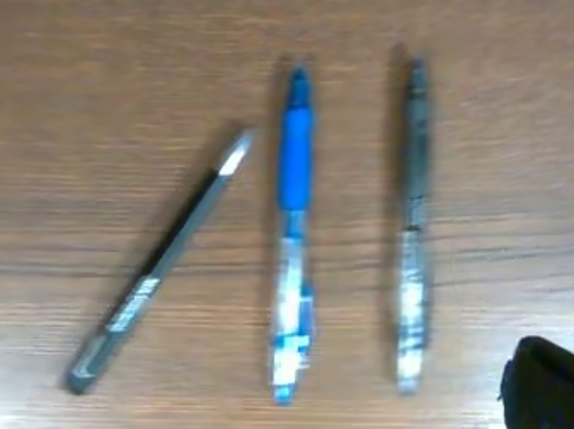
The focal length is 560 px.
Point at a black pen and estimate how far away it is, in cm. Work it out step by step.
Position in the image: (86, 370)
Endpoints: (72, 390), (250, 129)
Apparent size = sqrt((250 - 72)^2 + (390 - 129)^2) = 316 px
Actual size ≈ 14.0 cm
Depth = focal length * actual size / apparent size = 560 * 14.0 / 316 = 24.8 cm
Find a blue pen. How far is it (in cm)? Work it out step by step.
Position in the image: (290, 344)
Endpoints: (289, 402), (303, 69)
Apparent size = sqrt((303 - 289)^2 + (402 - 69)^2) = 333 px
Actual size ≈ 14.3 cm
Depth = focal length * actual size / apparent size = 560 * 14.3 / 333 = 24.0 cm
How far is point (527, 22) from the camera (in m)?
0.222
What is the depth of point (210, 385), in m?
0.245
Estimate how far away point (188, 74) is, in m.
0.227
